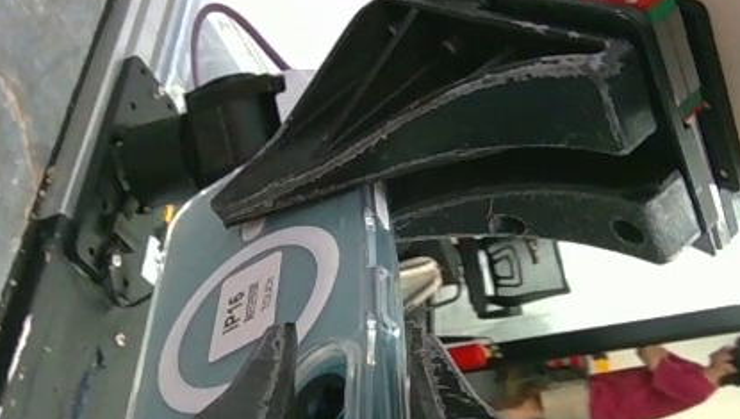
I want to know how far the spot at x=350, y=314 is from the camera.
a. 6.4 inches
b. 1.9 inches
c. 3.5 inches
a
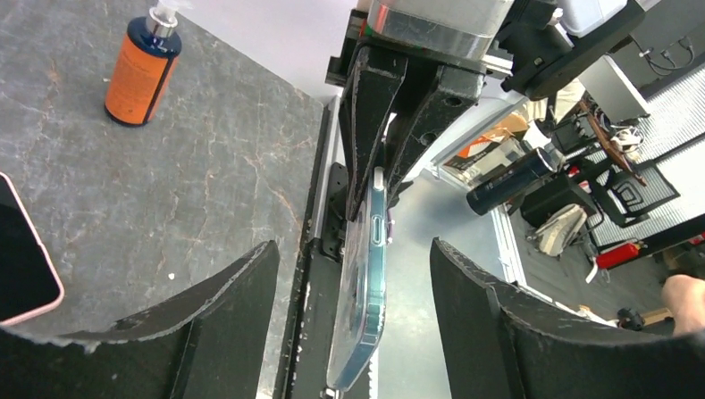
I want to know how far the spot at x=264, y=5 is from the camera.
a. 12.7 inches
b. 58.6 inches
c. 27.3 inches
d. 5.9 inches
c
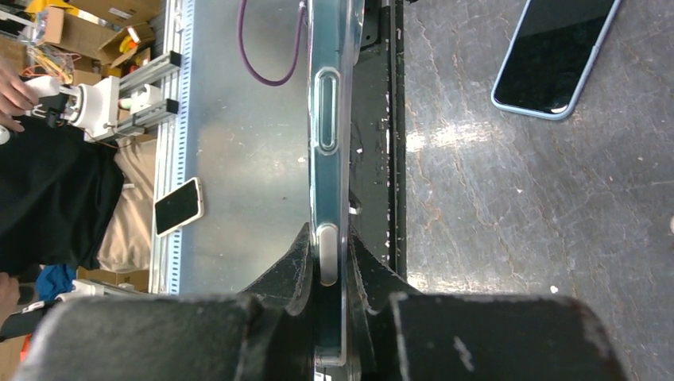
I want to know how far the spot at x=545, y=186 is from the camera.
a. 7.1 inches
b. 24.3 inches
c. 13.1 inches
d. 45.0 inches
c
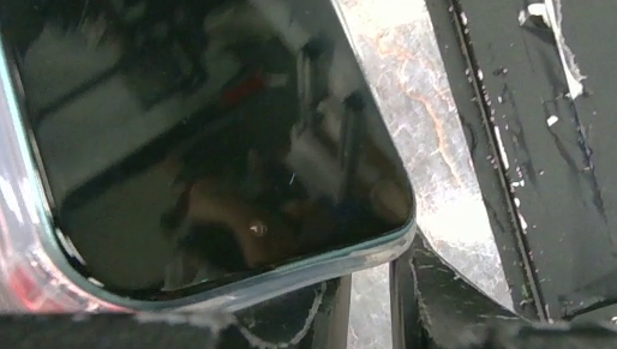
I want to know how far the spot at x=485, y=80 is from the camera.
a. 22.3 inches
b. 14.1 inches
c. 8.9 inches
b
